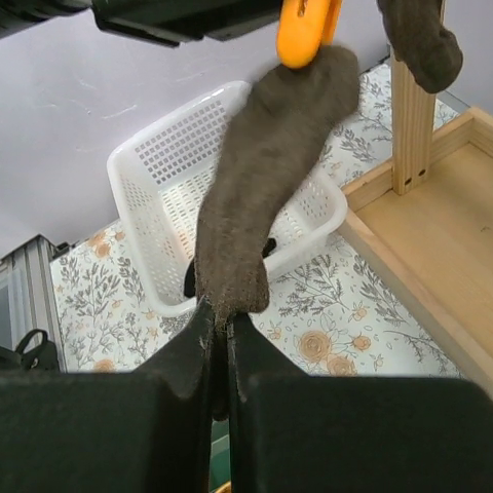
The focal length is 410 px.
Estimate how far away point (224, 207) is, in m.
0.130
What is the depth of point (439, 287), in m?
0.474
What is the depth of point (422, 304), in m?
0.426
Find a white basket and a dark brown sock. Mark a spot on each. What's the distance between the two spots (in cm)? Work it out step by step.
White basket: at (160, 172), depth ≈ 70.6 cm
Dark brown sock: at (274, 138), depth ≈ 12.8 cm
Gap across the image ≈ 16.5 cm
Depth gap = 70.6 − 12.8 = 57.8 cm
Distance = √(gap across the image² + depth gap²) = √(16.5² + 57.8²) = 60.1 cm
